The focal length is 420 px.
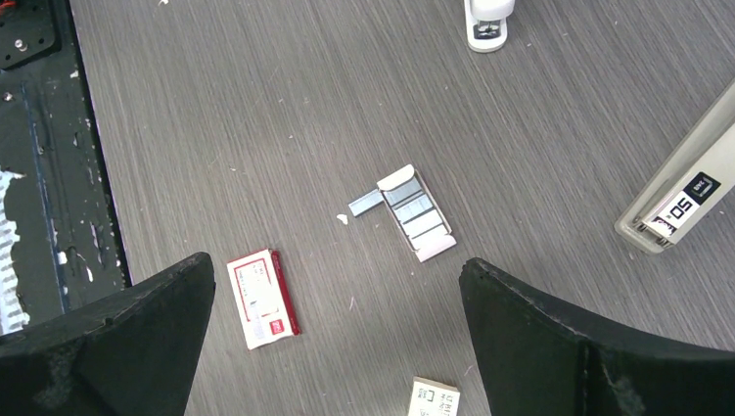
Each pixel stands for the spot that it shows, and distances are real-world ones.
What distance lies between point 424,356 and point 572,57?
0.819ft

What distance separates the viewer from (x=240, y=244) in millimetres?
341

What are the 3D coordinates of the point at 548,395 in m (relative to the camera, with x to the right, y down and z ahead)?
(0.037, 0.039, 0.088)

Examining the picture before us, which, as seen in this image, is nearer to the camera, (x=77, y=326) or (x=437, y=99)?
(x=77, y=326)

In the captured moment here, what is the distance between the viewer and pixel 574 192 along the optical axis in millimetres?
311

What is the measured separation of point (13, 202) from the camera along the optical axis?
14.85 inches

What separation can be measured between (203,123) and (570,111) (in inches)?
11.72

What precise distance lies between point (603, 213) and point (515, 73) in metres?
0.123

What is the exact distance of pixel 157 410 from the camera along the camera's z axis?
10.1 centimetres

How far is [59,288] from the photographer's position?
1.159ft

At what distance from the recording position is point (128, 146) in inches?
14.70

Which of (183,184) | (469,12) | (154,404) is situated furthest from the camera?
(183,184)

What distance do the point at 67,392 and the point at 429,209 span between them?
26.5 centimetres

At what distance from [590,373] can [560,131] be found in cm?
28.0

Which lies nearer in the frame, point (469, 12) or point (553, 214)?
point (553, 214)

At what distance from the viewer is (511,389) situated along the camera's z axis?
0.349 ft

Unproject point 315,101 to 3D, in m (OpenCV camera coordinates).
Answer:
(-0.044, -0.089, 0.354)

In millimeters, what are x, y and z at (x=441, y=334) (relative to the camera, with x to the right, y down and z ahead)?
(53, 91, 306)

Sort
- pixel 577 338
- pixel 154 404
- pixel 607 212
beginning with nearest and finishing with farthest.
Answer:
pixel 577 338
pixel 154 404
pixel 607 212

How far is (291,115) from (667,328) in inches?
12.34

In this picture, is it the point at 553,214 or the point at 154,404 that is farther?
the point at 553,214

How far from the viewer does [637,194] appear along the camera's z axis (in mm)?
306

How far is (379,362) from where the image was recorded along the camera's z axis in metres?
0.309
